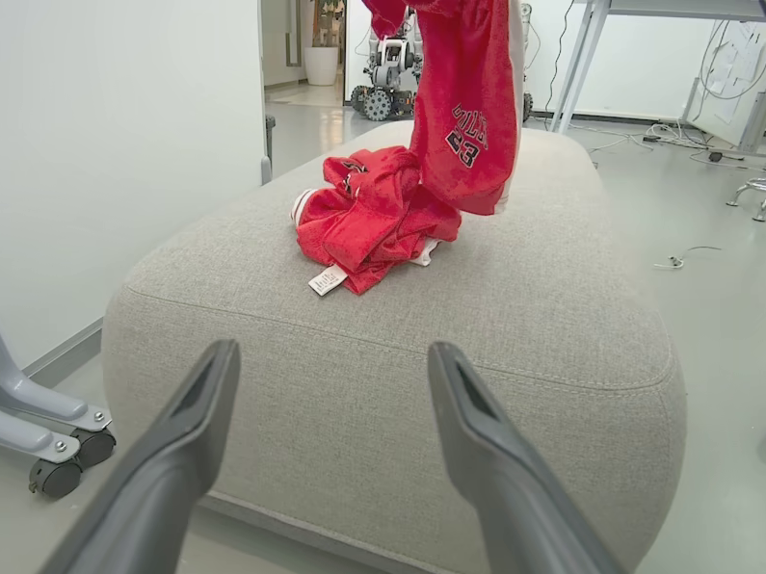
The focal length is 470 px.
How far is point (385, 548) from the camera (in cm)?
44.9
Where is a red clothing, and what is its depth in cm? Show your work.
Position in the image: (368, 220)
Edge pixels: (303, 250), (419, 183)
Size in pixels = √((419 - 303)² + (250 - 183)²) = 134 px
True size ≈ 11.9 cm
Depth = focal length · true size / size in pixels = 470 · 11.9 / 134 = 41.7 cm
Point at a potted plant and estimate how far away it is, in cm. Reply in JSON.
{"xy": [330, 32], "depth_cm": 452.6}
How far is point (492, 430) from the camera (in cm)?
8.1
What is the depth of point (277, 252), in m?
0.463
